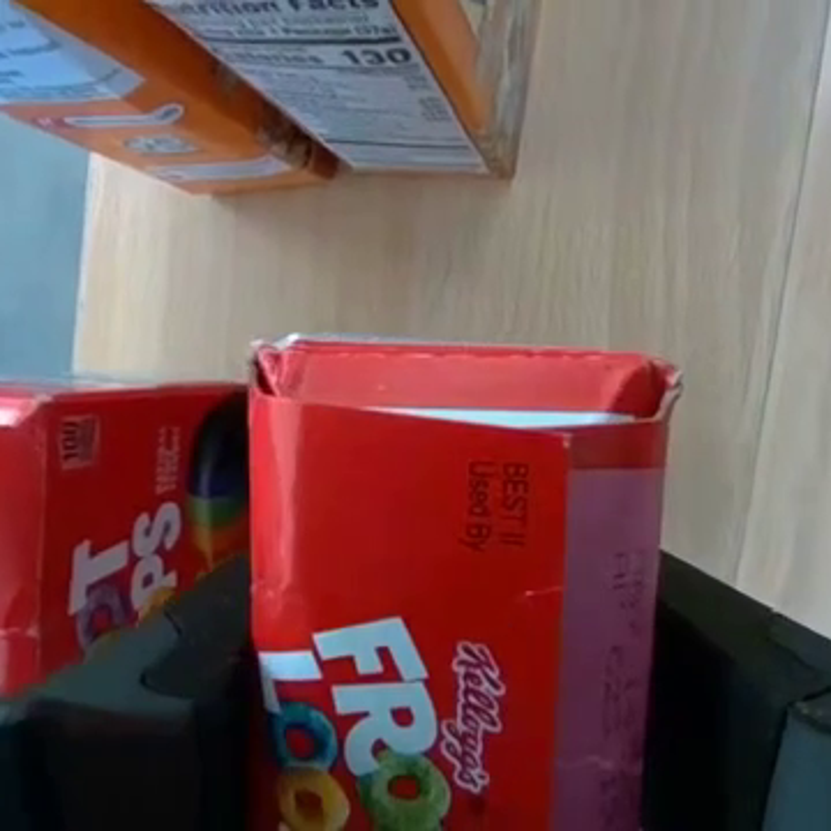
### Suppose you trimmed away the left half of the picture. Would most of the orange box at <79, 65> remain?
no

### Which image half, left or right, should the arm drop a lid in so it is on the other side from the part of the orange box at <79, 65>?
right

